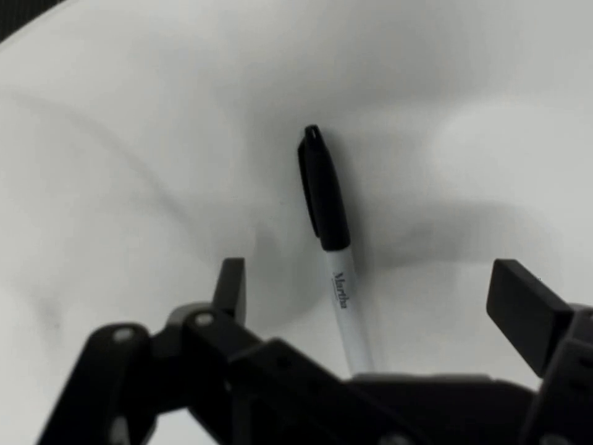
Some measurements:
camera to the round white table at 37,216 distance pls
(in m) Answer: 0.219 m
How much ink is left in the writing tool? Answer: The photo can't show how much ink is left inside it.
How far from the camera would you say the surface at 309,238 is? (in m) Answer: 0.217 m
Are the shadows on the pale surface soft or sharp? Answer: Soft
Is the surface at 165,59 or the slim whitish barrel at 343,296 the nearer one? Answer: the surface at 165,59
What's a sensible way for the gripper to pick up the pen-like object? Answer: Grip gently across its middle
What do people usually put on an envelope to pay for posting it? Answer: A postage stamp
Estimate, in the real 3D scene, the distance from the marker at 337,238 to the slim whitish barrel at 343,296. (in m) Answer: 0.033 m
